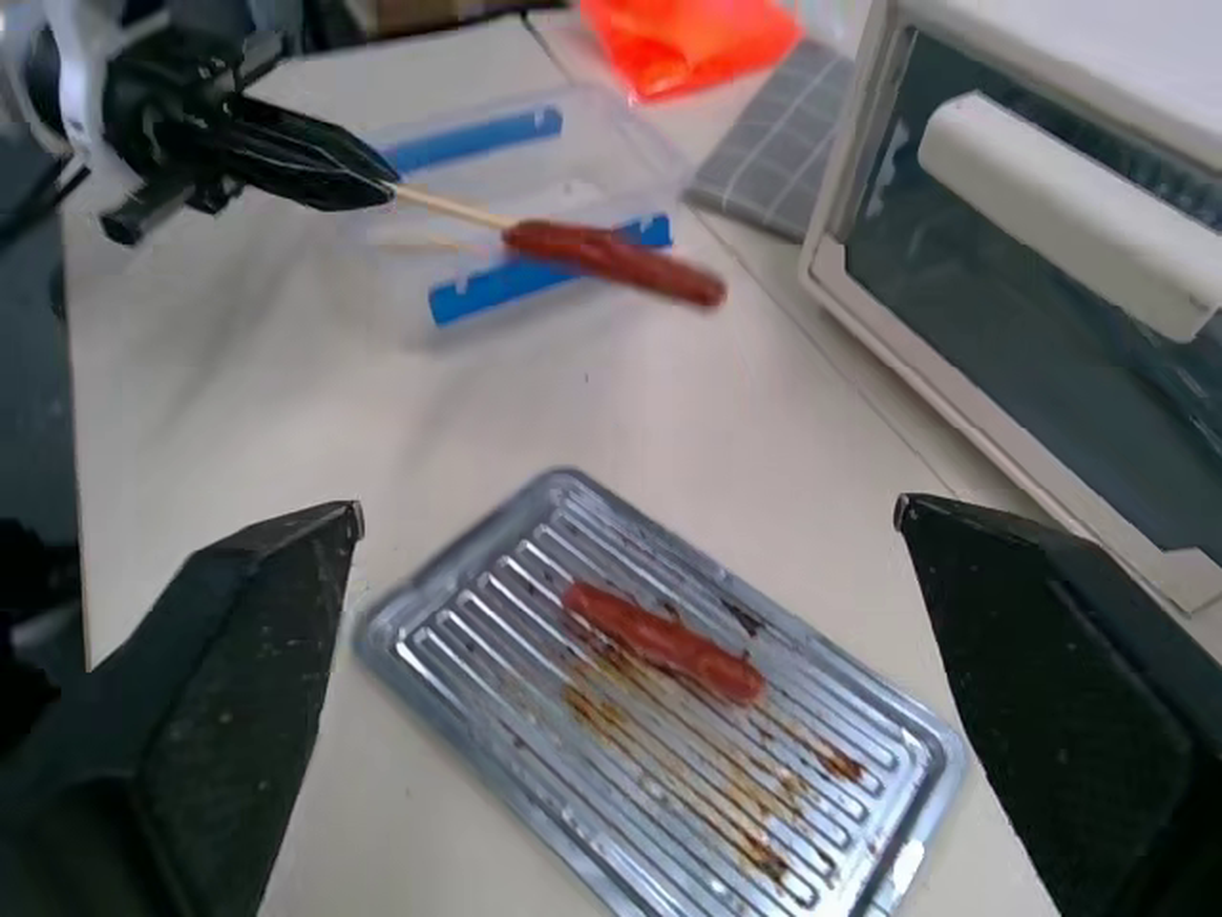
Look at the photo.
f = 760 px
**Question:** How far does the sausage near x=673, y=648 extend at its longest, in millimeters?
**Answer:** 92 millimeters

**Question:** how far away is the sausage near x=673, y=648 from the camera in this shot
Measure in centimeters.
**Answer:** 31.2 centimeters

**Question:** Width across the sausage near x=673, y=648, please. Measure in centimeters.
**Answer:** 2.0 centimeters

